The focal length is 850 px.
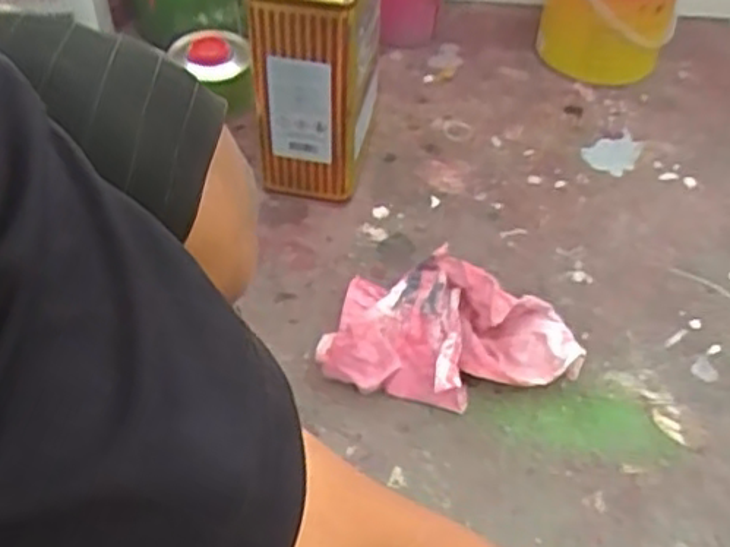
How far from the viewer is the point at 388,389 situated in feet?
2.543

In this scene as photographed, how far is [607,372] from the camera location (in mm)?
783

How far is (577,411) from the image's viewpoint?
75.8 cm

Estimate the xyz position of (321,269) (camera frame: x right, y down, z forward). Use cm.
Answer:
(-4.6, -0.4, 89.6)

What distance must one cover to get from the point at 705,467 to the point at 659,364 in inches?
4.25

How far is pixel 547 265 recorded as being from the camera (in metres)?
0.890

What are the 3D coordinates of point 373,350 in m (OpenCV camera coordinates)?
(0.008, 0.068, 0.757)

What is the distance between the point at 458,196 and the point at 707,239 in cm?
26.7

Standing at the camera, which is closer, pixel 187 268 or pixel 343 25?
pixel 187 268

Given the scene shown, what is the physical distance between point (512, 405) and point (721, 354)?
209 millimetres

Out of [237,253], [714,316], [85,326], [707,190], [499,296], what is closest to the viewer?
[85,326]

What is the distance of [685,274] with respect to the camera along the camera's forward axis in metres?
0.862

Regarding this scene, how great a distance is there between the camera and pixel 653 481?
709mm

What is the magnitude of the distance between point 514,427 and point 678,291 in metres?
0.236

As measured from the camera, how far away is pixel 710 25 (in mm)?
1226

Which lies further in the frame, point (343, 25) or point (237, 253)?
point (343, 25)

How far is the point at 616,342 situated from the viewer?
81.0 cm

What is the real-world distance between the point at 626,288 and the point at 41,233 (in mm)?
739

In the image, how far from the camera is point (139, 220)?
0.779 feet

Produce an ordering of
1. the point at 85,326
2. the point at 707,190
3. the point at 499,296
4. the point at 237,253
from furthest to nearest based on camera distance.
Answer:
the point at 707,190
the point at 499,296
the point at 237,253
the point at 85,326

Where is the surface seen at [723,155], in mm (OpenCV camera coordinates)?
(412, -136, 980)

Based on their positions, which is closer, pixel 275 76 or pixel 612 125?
pixel 275 76

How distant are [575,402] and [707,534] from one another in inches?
5.91
